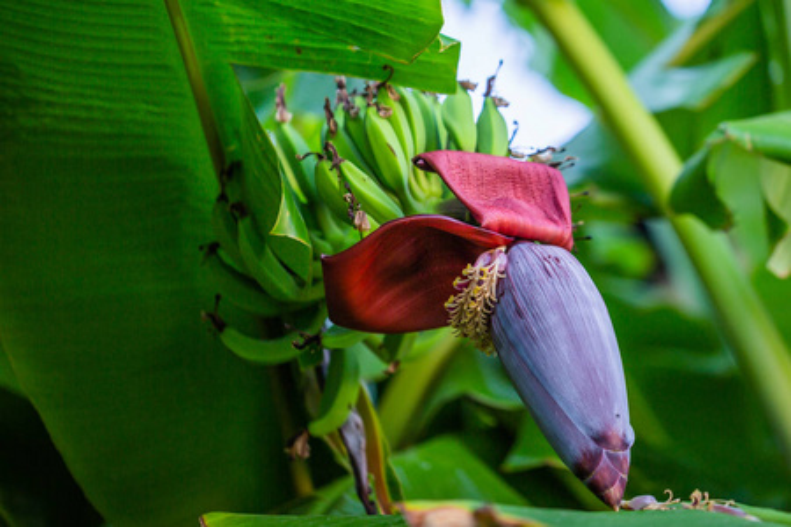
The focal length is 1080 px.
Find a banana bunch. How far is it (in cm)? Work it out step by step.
Location: (327, 218)
Edge pixels: (243, 355), (408, 92)
Size in the image = √((408 - 243)² + (355 - 92)²) = 310 px
Physical size ≈ 25.9 cm
Distance from the camera = focal length · physical size / size in the image = 1080 · 25.9 / 310 = 90.2 cm
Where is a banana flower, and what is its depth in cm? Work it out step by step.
Location: (501, 303)
Edge pixels: (417, 158), (631, 443)
Size in the image = √((631 - 417)² + (443 - 158)²) = 356 px
Physical size ≈ 24.9 cm
Distance from the camera = focal length · physical size / size in the image = 1080 · 24.9 / 356 = 75.5 cm
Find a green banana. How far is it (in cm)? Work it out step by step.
Location: (389, 157)
Edge pixels: (370, 106), (412, 213)
Size in the image = √((412 - 370)² + (213 - 106)²) = 115 px
Physical size ≈ 9.3 cm
Distance from the camera = focal length · physical size / size in the image = 1080 · 9.3 / 115 = 87.3 cm
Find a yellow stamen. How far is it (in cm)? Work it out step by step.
Location: (477, 297)
Edge pixels: (468, 336), (491, 250)
Size in the image = √((491 - 468)² + (336 - 250)²) = 89 px
Physical size ≈ 6.2 cm
Distance from the camera = focal length · physical size / size in the image = 1080 · 6.2 / 89 = 75.2 cm
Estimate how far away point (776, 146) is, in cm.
101.2
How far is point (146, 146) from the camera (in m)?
0.90
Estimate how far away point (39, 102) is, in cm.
86.8
